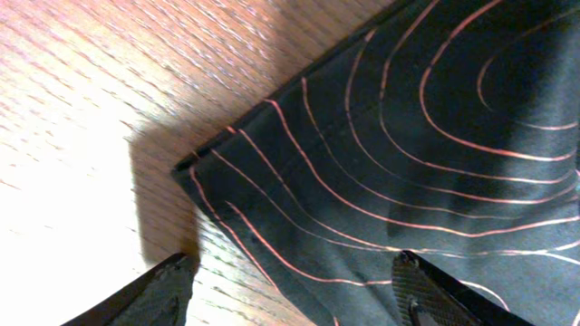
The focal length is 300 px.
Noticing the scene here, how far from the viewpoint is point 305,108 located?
8.8 cm

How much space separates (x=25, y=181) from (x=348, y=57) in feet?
0.320

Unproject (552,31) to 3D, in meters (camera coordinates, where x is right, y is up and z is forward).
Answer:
(0.079, 0.040, 0.089)

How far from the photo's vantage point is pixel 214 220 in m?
0.093

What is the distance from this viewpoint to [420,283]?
0.261ft

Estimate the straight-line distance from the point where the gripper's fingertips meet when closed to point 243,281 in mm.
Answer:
20

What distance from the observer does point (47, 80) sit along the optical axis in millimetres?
75

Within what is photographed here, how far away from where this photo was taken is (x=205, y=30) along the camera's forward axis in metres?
0.078

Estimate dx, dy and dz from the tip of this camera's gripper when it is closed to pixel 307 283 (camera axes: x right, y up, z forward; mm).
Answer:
(7, -10, 12)

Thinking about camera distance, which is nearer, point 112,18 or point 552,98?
point 112,18

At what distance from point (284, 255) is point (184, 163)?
46 millimetres

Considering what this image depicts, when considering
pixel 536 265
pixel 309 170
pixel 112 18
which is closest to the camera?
pixel 112 18

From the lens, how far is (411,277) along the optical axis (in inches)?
3.37

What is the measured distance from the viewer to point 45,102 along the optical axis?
0.076 metres

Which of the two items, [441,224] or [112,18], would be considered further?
[441,224]

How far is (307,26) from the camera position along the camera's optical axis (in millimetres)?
82

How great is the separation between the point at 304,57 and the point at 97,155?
0.065 meters

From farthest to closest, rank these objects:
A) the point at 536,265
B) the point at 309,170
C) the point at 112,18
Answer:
the point at 536,265, the point at 309,170, the point at 112,18

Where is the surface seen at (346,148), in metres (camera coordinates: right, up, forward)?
(0.017, 0.005, 0.094)

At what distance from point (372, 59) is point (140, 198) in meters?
0.080

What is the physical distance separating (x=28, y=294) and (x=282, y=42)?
0.110m

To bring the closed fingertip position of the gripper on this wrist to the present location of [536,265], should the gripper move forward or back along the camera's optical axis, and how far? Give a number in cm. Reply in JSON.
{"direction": "forward", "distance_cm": 3.1}

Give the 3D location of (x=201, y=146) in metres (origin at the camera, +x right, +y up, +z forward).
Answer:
(-0.026, 0.005, 0.086)

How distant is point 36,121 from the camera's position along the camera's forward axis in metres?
0.077

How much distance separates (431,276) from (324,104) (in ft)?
0.181

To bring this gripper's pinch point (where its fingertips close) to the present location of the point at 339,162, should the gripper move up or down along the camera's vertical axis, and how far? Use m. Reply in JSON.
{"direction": "up", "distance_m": 0.034}
